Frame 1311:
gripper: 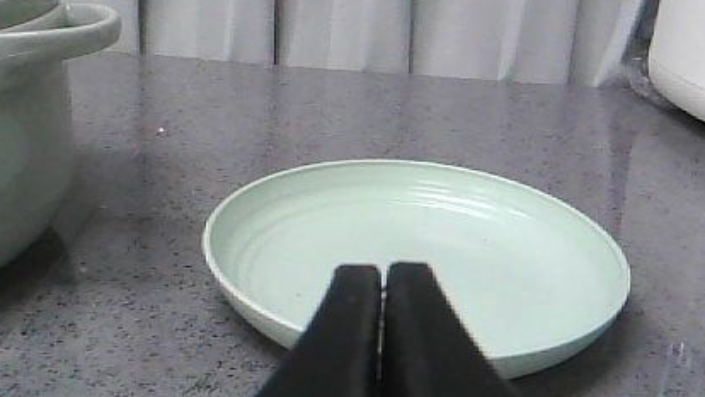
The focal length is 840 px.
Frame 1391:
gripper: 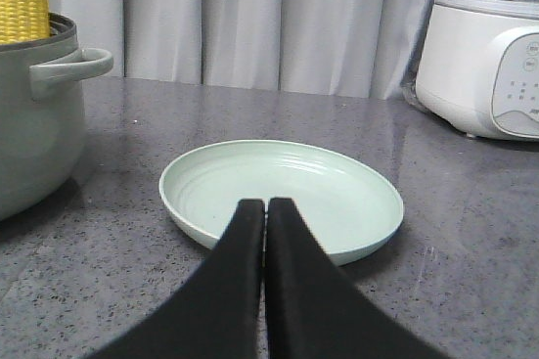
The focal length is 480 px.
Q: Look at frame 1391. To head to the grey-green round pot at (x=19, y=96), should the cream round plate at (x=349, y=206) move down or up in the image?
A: up
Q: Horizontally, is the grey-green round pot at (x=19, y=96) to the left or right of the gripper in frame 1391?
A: left
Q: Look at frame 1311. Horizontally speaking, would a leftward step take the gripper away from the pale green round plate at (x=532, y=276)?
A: yes
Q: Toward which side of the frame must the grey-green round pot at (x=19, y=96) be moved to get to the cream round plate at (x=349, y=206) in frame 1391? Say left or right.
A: right
